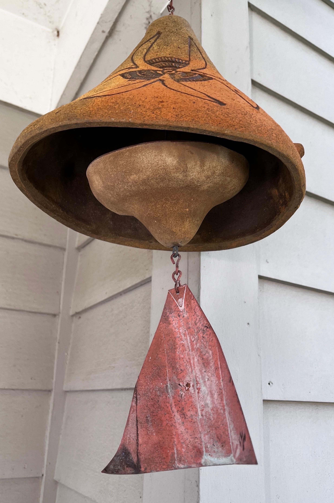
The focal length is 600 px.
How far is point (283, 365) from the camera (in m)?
0.548
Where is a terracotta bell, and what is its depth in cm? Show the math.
Position in the image: (162, 154)
Endpoints: (15, 144), (301, 164)
Apparent size = √((301 - 15)² + (164 - 144)²) = 287 px
Physical size ≈ 19.8 cm
Depth = focal length × physical size / apparent size = 600 × 19.8 / 287 = 41.4 cm
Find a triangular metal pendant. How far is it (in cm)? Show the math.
Position in the image: (183, 399)
Endpoints: (177, 468), (186, 284)
Apparent size = √((186 - 177)² + (468 - 284)²) = 184 px
Physical size ≈ 12.1 cm
Depth = focal length × physical size / apparent size = 600 × 12.1 / 184 = 39.5 cm
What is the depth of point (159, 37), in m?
0.450
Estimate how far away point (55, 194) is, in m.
0.465
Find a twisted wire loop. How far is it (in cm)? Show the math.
Position in the image: (176, 269)
Endpoints: (175, 246), (177, 295)
Apparent size = √((177 - 175)² + (295 - 246)²) = 49 px
Physical size ≈ 3.5 cm
Depth = focal length × physical size / apparent size = 600 × 3.5 / 49 = 42.9 cm
